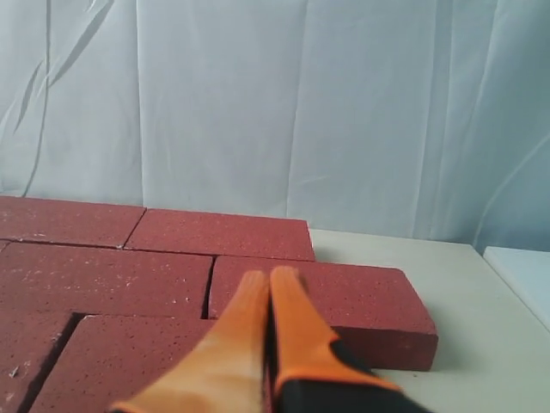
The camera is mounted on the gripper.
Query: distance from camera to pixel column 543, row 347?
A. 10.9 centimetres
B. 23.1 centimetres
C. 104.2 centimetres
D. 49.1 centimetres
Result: D
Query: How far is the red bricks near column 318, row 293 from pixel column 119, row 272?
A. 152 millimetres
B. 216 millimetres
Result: B
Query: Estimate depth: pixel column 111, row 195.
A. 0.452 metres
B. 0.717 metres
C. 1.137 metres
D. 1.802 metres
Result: B
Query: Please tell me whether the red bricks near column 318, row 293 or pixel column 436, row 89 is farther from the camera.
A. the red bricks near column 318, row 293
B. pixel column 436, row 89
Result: B
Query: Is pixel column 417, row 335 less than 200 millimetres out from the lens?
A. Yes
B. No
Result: B
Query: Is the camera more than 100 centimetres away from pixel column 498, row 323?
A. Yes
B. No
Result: B
